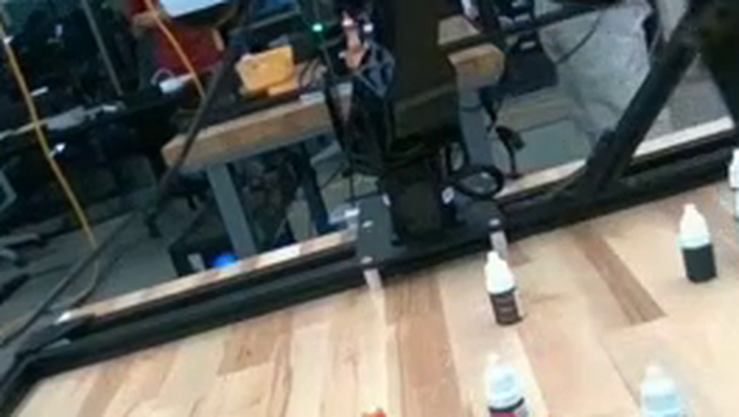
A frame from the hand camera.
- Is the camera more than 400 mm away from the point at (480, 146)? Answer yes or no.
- yes
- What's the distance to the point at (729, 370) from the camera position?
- 460 mm
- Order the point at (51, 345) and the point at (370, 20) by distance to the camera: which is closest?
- the point at (370, 20)
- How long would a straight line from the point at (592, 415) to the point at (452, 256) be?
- 306 mm
